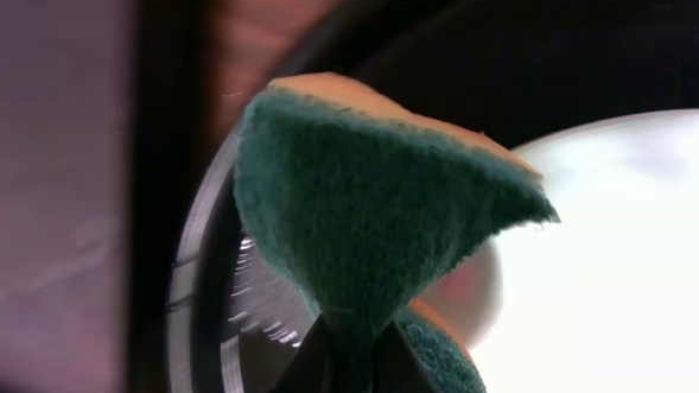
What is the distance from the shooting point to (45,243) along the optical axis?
179mm

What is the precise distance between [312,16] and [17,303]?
203 mm

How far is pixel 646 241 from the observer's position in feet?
0.40

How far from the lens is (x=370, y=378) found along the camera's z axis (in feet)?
0.26

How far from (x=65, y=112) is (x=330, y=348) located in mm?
154

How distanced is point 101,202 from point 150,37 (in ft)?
0.24

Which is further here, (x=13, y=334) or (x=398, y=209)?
(x=13, y=334)

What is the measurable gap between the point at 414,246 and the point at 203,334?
127mm

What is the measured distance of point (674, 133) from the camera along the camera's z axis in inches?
4.40

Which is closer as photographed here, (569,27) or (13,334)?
(569,27)

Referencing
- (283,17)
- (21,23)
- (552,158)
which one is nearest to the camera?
(552,158)

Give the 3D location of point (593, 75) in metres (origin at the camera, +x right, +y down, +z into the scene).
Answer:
(0.073, -0.036, 0.112)

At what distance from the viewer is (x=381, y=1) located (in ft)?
0.39

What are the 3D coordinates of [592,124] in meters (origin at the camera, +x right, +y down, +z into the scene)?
(0.070, -0.021, 0.109)

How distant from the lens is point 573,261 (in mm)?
128

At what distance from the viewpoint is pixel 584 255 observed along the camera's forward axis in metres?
0.13

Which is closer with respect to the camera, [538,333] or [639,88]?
[639,88]

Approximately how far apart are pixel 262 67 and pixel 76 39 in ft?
0.25

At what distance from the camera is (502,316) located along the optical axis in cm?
13.8

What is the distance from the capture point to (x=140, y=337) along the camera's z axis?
181 mm

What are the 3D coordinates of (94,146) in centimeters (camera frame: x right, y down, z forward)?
(-10.5, -2.1, 15.9)

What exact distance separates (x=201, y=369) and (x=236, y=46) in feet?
0.44

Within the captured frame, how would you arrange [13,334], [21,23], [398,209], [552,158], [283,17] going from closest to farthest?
[398,209]
[552,158]
[283,17]
[21,23]
[13,334]
